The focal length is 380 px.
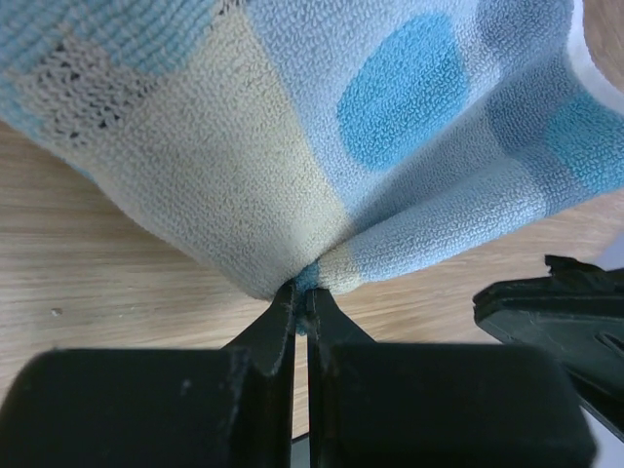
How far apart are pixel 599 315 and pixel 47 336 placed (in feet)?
0.542

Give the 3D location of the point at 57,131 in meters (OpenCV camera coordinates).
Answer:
(-0.041, -0.017, 0.061)

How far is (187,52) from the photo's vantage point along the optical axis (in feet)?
0.219

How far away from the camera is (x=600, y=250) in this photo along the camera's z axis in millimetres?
555

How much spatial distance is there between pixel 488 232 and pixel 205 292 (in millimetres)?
97

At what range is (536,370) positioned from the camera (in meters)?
0.033

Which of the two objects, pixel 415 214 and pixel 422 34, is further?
pixel 415 214

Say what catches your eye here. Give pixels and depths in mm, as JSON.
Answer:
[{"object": "blue towel", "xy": [389, 146], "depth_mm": 117}]

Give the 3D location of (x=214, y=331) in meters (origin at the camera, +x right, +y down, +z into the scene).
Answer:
(-0.039, 0.037, 0.149)

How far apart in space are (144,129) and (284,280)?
0.226ft

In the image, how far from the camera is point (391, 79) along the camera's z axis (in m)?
0.102

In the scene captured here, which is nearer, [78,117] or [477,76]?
[78,117]

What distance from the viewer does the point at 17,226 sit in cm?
8.4

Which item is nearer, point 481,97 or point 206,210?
point 206,210

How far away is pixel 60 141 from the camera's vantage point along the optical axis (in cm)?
6.3

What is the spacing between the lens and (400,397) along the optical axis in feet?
0.103

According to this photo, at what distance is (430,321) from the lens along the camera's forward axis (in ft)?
0.978

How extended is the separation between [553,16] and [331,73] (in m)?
0.082
